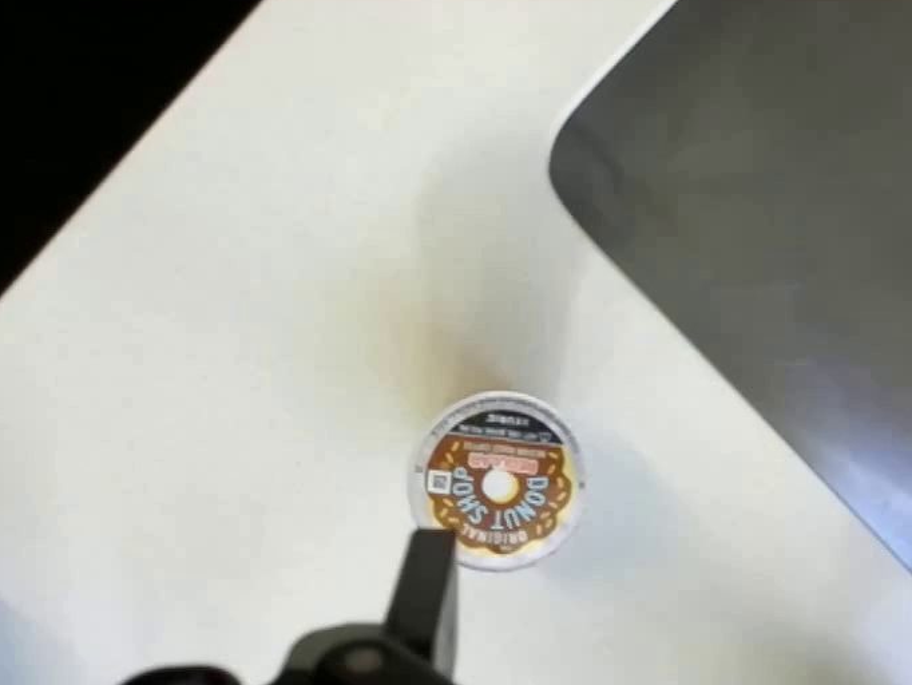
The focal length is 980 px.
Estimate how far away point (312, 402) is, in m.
0.298
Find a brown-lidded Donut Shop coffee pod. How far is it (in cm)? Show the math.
Pixel: (495, 466)
Opposite edges: (437, 421), (563, 539)
Size in the image = √((563 - 437)² + (539 - 421)²) = 173 px
Actual size ≈ 4.6 cm
Depth = focal length × actual size / size in the image = 980 × 4.6 / 173 = 26.1 cm
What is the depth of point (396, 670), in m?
0.113
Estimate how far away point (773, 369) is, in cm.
48.6
